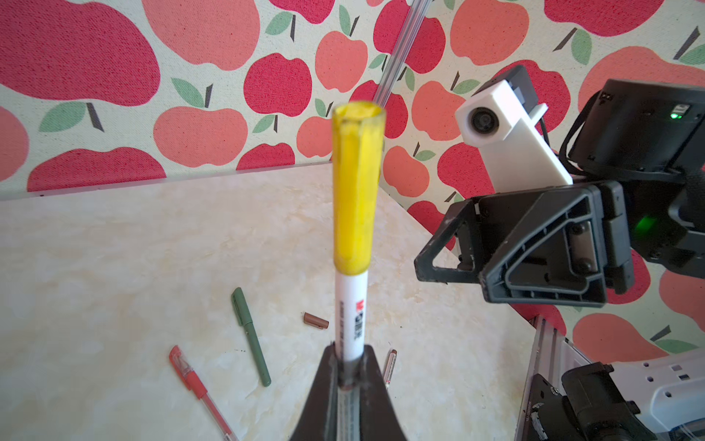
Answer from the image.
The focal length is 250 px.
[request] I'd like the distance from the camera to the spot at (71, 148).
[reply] 40.0 cm
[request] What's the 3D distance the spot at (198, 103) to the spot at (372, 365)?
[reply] 57.5 cm
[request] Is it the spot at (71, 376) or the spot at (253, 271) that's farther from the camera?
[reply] The spot at (253, 271)
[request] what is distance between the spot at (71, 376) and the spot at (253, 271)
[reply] 22.1 cm
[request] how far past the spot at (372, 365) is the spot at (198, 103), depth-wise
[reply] 41.3 cm
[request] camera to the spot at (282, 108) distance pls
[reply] 63.4 cm
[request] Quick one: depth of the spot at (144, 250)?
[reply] 38.0 cm
